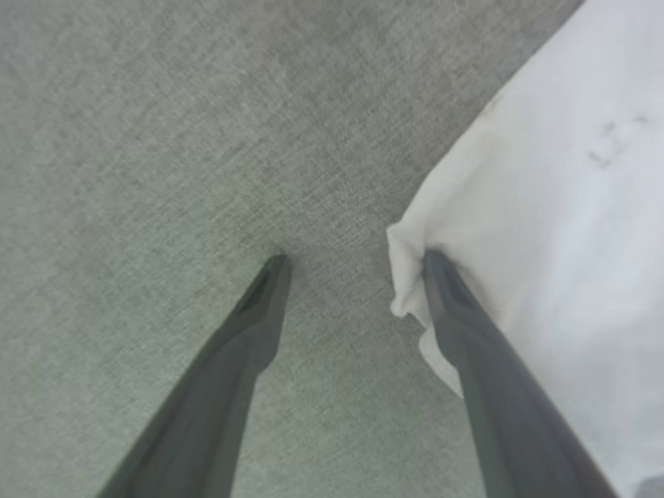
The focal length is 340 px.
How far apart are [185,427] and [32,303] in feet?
0.320

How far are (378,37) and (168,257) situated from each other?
0.086 m

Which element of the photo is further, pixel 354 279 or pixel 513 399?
pixel 354 279

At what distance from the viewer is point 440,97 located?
0.267 ft

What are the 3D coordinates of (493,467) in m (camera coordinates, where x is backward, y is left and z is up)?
(-0.057, -0.028, -0.038)

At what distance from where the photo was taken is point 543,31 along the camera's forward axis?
0.239 feet

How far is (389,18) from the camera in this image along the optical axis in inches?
3.10

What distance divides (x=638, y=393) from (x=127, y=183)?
0.541ft

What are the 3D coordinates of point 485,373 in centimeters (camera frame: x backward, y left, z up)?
(-6.4, -3.0, -2.5)

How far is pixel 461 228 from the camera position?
0.092 metres

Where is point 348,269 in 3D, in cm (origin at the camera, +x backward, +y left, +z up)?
(-9.9, -0.5, -0.6)

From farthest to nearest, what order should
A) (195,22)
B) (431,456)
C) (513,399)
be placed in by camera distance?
(431,456), (195,22), (513,399)

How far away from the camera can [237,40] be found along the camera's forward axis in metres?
0.087

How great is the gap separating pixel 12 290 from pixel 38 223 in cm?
2.9

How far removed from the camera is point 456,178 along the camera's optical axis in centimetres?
8.6

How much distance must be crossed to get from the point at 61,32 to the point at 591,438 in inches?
7.83

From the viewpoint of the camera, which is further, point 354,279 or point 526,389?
point 354,279

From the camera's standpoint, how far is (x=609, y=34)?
0.225 feet

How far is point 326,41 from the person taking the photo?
3.27 inches

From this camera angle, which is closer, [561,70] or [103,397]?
[561,70]

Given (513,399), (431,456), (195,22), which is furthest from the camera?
(431,456)

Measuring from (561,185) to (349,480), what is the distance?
12.1cm

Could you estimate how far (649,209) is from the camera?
0.257 ft
